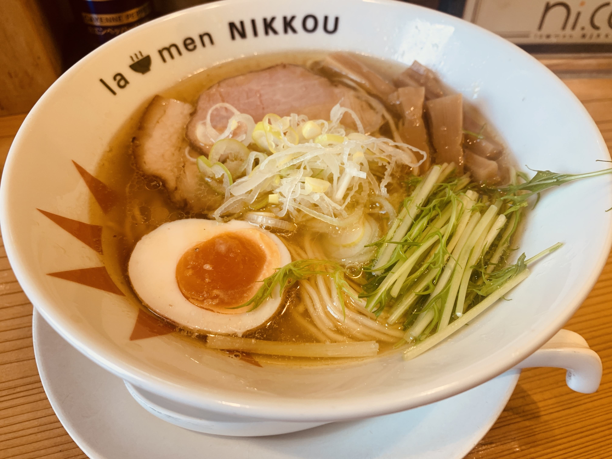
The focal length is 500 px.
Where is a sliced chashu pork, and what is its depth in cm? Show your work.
Pixel: (278, 100)
Edges: (198, 104), (379, 113)
Apparent span = sqrt((379 - 198)**2 + (113 - 104)**2) = 181 px
Real span ~ 7.7 cm
Depth = focal length * real span / apparent span = 500 * 7.7 / 181 = 21.3 cm
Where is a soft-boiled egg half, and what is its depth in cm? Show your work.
Pixel: (207, 273)
Edges: (128, 270), (288, 262)
Apparent span = sqrt((288 - 128)**2 + (270 - 262)**2) = 160 px
Real span ~ 5.0 cm
Depth = focal length * real span / apparent span = 500 * 5.0 / 160 = 15.6 cm
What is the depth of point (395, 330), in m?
0.15
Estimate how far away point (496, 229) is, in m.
0.16
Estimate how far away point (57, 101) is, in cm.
15.8
